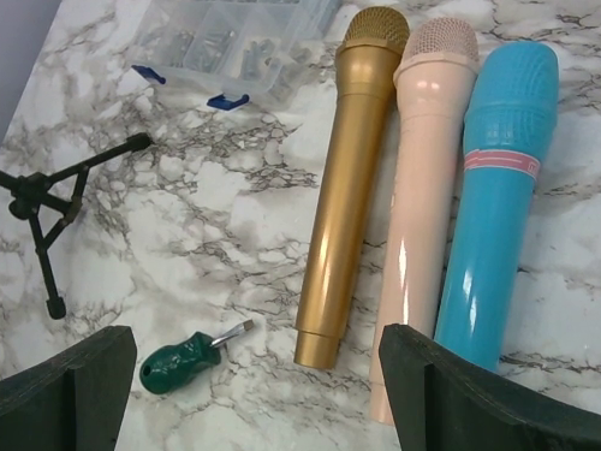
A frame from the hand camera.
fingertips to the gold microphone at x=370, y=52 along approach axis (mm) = 213
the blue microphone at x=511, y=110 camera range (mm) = 234
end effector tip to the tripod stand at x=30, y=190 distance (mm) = 398
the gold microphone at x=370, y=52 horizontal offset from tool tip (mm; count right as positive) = 67
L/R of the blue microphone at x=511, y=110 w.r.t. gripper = right
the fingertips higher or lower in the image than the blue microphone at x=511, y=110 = lower
